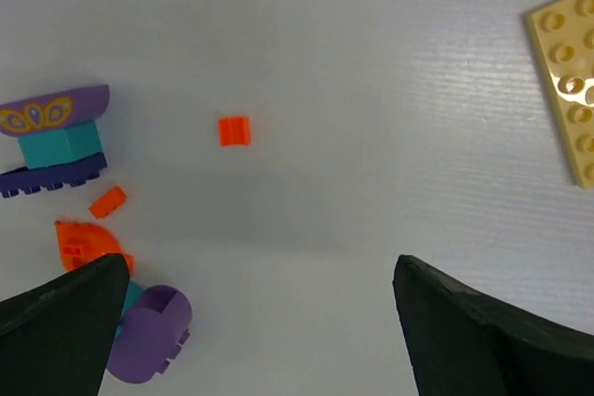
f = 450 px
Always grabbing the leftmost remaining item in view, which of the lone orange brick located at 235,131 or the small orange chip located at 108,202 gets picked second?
the lone orange brick
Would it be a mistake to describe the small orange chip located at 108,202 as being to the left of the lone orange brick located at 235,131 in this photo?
no
